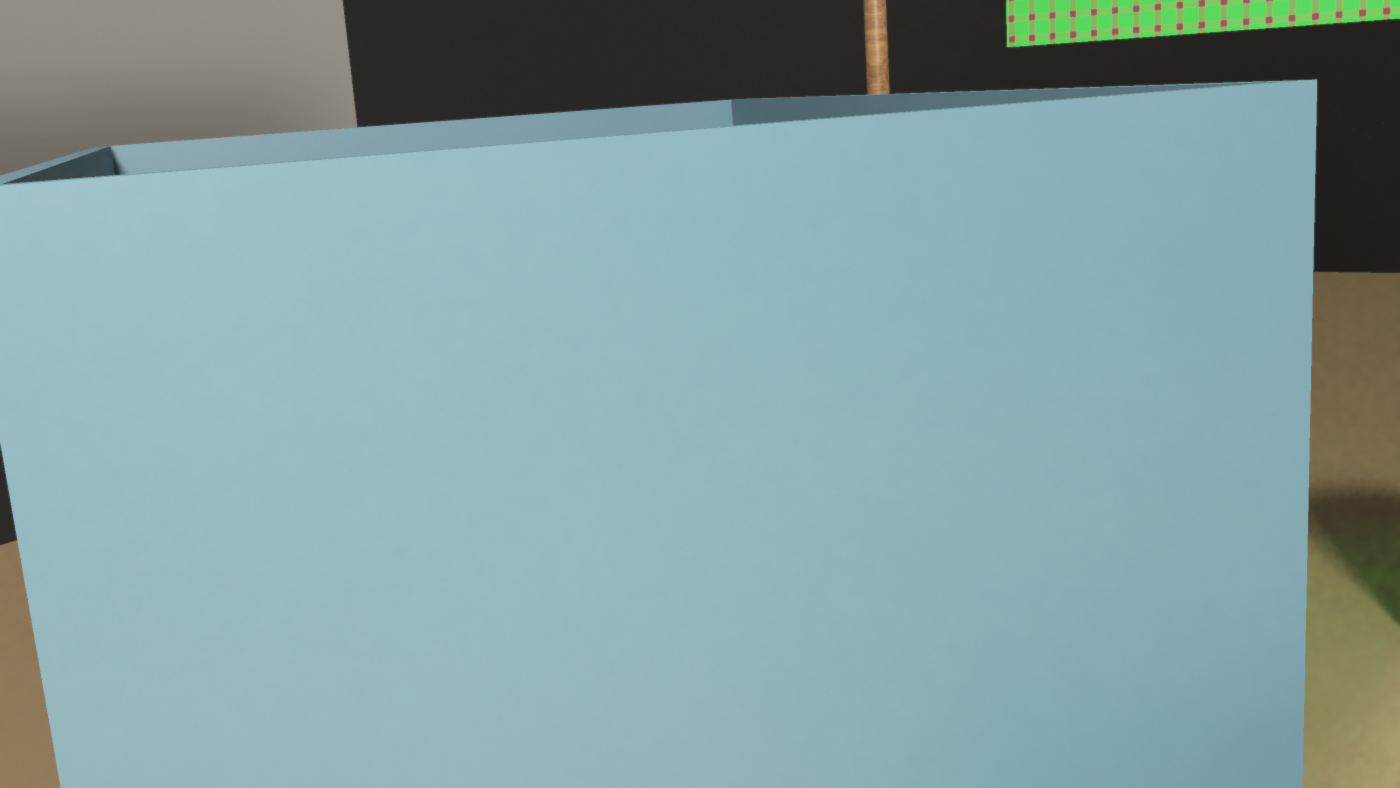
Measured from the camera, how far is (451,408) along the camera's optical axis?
0.296 metres

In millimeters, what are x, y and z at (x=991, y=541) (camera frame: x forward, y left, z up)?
(345, -69, -35)

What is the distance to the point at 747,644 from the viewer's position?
32.8cm

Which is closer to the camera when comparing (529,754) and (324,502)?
(324,502)

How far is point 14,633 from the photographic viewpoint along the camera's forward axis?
26.69 inches

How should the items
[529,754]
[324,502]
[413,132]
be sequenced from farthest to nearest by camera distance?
[413,132], [529,754], [324,502]

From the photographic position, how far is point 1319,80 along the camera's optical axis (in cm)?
299.0

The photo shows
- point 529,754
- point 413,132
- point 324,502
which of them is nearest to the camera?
point 324,502

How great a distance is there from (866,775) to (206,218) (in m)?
0.195

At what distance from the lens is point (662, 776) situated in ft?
1.073

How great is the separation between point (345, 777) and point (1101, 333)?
0.651 feet

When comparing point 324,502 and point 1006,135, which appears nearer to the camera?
point 324,502

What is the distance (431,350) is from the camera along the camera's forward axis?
11.53 inches

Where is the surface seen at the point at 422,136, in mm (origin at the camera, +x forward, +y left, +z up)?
(670, 128, 119)

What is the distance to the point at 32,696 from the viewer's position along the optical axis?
0.601 metres

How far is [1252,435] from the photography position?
364mm

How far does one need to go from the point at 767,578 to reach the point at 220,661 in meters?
0.118

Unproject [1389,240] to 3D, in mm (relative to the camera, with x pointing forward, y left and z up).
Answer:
(2956, -1405, 313)

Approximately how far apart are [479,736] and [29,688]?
0.383 meters

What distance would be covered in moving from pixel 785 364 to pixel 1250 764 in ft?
0.578

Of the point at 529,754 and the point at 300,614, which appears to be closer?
the point at 300,614

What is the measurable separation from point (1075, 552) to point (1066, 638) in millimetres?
22

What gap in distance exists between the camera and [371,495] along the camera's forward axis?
0.294m
